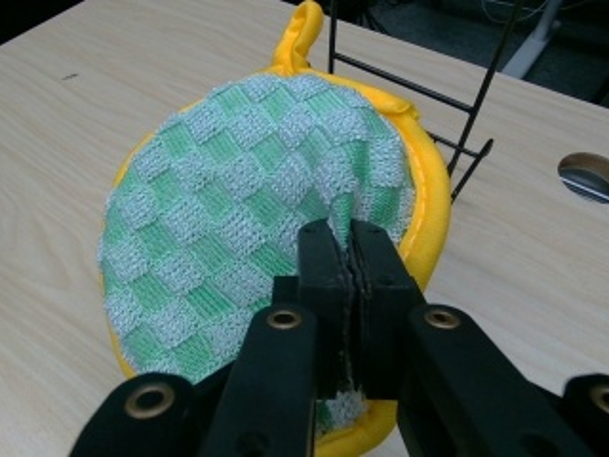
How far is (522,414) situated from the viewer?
0.168 feet

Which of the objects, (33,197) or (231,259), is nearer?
(231,259)

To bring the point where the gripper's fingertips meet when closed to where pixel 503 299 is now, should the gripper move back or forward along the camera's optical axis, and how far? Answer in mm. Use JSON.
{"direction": "forward", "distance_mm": 138}

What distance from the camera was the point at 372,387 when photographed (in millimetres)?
79

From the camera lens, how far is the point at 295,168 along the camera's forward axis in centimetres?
11.7

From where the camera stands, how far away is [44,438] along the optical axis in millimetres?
214

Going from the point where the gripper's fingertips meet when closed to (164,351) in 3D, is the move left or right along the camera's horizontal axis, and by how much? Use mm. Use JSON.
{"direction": "left", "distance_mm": 47}

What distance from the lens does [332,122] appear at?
0.120 m

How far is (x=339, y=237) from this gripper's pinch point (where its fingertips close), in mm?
9

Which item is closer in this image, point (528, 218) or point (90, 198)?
point (528, 218)

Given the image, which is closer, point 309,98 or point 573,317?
point 309,98

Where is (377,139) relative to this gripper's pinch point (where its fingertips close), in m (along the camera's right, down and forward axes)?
(0.013, -0.032, 0.009)

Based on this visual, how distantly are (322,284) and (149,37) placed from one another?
0.437m

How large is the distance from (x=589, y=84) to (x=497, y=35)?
381 millimetres

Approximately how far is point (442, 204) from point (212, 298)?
0.250ft

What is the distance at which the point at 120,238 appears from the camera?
133 millimetres

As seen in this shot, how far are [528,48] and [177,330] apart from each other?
162.6cm

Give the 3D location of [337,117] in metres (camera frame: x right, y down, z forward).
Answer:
(0.010, -0.032, 0.120)

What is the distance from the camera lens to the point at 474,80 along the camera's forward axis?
1.207 ft

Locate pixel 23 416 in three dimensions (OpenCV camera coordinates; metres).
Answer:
(-0.152, 0.101, 0.221)

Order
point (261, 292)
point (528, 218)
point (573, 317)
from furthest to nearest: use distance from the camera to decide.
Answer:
point (528, 218) → point (573, 317) → point (261, 292)

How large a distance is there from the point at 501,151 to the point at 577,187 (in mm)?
61

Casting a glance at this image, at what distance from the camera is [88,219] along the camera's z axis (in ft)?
0.963

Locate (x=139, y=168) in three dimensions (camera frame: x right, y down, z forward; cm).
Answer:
(-5.6, -2.0, 14.0)

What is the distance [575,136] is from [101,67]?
0.426 metres

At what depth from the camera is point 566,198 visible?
11.49 inches

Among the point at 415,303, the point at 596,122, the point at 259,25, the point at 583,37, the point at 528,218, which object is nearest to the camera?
the point at 415,303
